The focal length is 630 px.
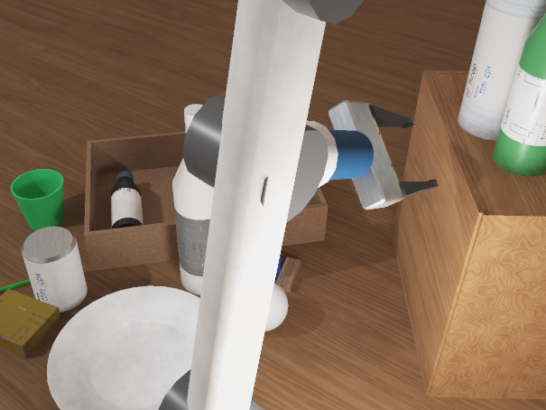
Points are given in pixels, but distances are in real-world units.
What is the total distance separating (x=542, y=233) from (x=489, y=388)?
0.875 ft

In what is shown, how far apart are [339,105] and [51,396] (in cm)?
51.1

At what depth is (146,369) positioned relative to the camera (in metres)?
0.845

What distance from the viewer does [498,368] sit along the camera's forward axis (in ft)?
2.591

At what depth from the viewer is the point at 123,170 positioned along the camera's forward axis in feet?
3.886

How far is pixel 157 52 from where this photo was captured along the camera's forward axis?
1.586 metres

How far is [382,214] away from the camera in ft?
3.652

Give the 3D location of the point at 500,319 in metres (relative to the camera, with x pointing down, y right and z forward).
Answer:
(0.131, 0.262, 0.732)

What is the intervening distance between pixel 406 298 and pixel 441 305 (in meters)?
0.188

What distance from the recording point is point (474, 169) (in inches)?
27.33

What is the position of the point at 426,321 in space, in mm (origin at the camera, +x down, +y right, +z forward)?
(152, 202, 835)

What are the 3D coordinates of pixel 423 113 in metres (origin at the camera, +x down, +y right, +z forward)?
(-0.126, 0.207, 0.865)

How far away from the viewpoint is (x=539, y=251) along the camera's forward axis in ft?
2.179

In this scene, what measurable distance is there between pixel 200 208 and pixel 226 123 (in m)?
0.428

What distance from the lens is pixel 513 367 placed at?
0.788 metres

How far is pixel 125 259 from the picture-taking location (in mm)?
989
